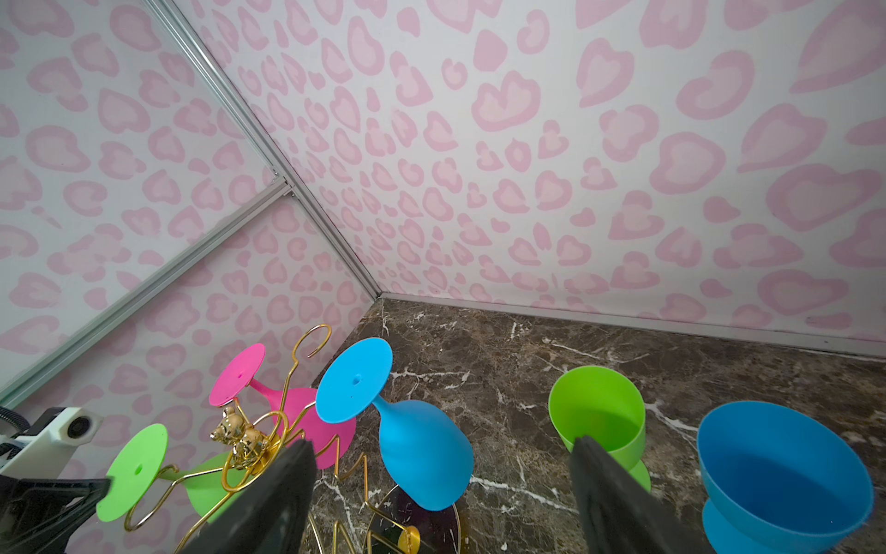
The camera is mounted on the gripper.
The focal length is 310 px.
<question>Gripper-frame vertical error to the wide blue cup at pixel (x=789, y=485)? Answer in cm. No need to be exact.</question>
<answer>down: 17 cm</answer>
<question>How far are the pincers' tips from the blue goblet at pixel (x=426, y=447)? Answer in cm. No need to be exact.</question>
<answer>22 cm</answer>
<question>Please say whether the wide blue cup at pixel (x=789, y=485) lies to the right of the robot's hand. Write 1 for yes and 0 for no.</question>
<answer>1</answer>
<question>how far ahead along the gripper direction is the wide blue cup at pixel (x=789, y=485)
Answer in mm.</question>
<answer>89 mm</answer>
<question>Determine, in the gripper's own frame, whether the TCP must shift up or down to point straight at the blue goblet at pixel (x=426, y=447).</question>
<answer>down</answer>
